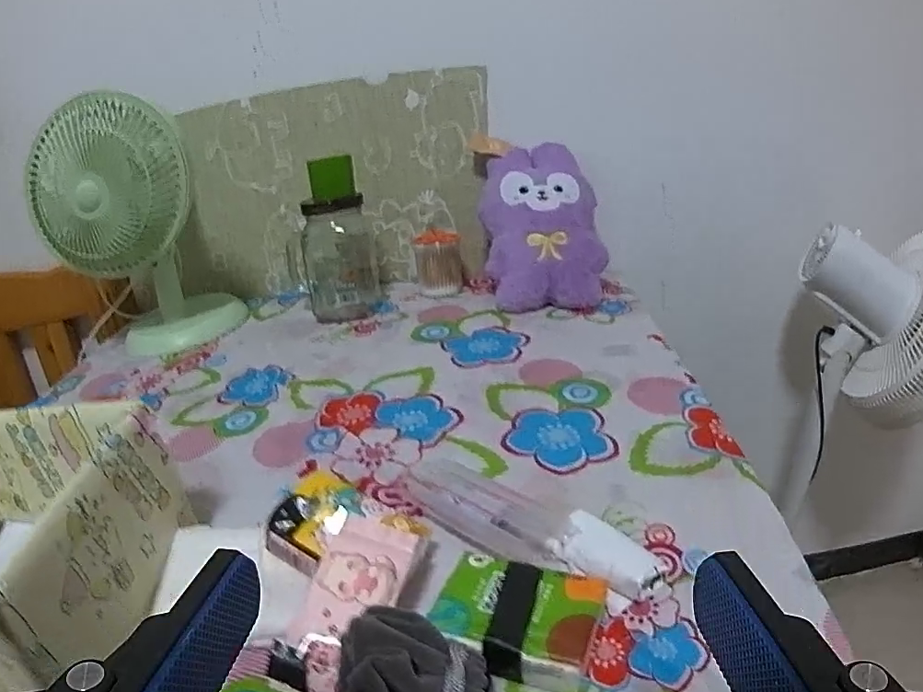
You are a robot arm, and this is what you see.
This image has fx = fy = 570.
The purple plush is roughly 4.7 in across.
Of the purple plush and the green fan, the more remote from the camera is the purple plush.
